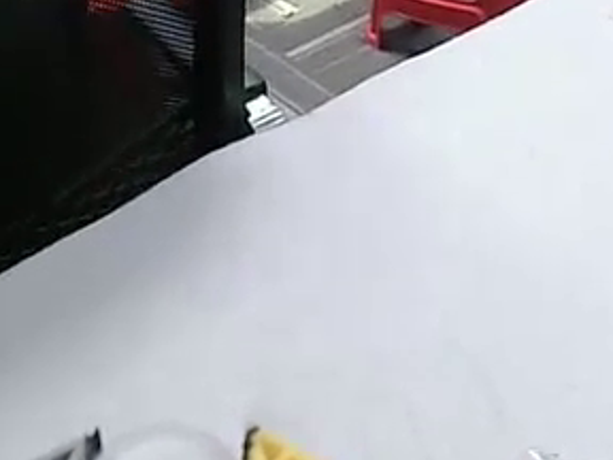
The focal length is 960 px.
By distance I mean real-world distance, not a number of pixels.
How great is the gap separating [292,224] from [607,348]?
0.155 metres

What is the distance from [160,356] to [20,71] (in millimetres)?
182

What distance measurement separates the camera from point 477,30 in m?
0.598

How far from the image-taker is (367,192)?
1.619 ft

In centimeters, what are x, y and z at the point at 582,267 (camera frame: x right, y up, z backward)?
(12.1, -1.7, -44.4)

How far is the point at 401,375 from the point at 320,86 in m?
1.401

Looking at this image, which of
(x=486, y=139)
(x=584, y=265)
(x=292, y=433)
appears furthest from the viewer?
(x=486, y=139)

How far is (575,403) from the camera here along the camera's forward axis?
38.7 centimetres

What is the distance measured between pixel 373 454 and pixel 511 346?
80mm

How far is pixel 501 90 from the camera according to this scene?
55.1 cm

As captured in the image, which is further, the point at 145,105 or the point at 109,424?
the point at 145,105

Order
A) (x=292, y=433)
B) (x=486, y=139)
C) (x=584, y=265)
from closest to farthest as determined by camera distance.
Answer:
(x=292, y=433) → (x=584, y=265) → (x=486, y=139)

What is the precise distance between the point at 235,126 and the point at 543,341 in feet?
1.037

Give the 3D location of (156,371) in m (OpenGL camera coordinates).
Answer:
(-0.065, -0.062, -0.411)

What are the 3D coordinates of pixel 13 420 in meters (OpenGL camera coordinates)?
(-0.124, -0.081, -0.395)

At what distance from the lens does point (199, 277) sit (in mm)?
454

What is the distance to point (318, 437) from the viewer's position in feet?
1.248

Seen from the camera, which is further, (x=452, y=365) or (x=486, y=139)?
(x=486, y=139)

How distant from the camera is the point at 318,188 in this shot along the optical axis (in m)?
0.497

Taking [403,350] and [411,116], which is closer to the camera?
[403,350]

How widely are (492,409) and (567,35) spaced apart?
0.282 metres

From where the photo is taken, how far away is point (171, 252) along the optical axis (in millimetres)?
469

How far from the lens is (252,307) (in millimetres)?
437
